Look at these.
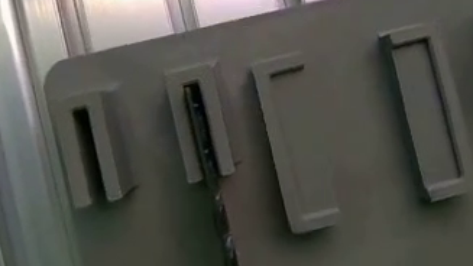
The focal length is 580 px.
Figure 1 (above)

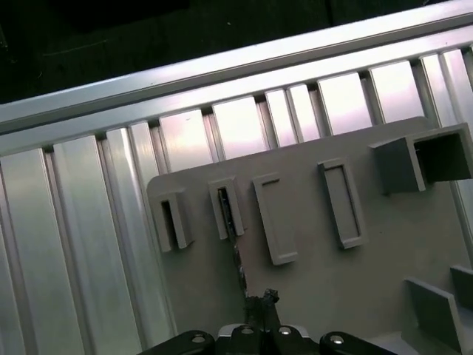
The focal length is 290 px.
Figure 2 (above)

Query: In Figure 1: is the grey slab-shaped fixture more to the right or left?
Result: Right.
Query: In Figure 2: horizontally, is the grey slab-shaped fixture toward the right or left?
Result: Right.
